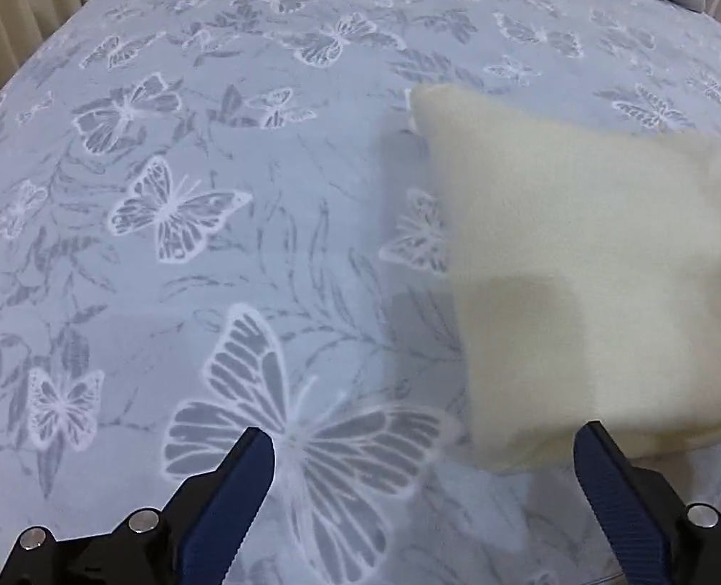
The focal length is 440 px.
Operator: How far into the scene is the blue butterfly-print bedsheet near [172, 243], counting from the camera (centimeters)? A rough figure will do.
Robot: 29 centimeters
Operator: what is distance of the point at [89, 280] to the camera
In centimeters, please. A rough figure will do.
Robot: 28 centimeters
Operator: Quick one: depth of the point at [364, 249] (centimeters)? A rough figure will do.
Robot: 29 centimeters
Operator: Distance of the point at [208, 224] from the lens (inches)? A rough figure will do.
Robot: 12 inches
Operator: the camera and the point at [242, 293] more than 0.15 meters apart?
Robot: yes
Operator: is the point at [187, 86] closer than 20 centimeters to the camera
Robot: no
